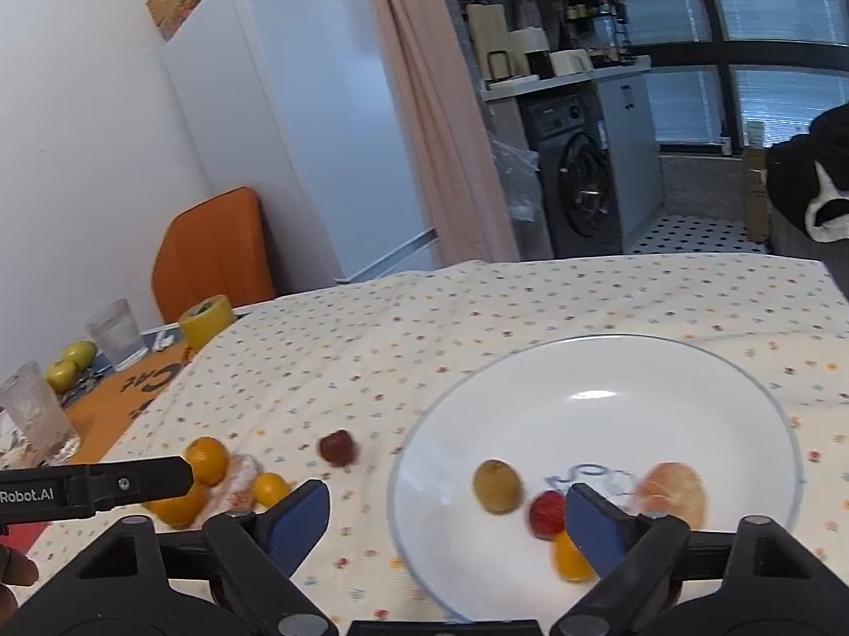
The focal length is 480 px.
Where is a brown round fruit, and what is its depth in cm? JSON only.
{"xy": [497, 482], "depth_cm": 24.4}
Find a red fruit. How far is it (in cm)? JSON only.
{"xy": [547, 517], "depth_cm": 22.4}
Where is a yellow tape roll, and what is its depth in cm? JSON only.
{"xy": [201, 323], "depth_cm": 58.1}
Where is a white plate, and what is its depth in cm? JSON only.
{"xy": [572, 410], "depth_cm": 29.0}
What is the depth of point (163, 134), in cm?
112.6
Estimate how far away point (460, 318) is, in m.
0.45
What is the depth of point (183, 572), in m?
0.08
